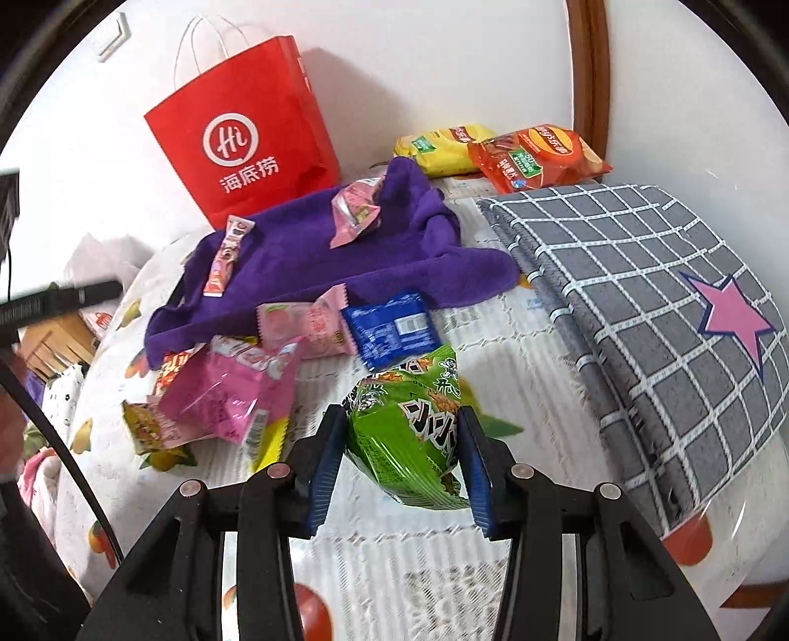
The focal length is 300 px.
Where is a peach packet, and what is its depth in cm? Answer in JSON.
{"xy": [306, 328], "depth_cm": 21.8}
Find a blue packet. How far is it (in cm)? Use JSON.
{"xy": [392, 328], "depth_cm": 21.3}
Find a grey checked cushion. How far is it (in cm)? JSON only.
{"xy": [656, 306], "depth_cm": 16.3}
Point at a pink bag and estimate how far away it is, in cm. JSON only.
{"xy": [237, 390], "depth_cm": 16.7}
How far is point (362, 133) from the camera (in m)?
0.435
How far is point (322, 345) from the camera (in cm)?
22.5
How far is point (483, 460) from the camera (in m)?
0.084
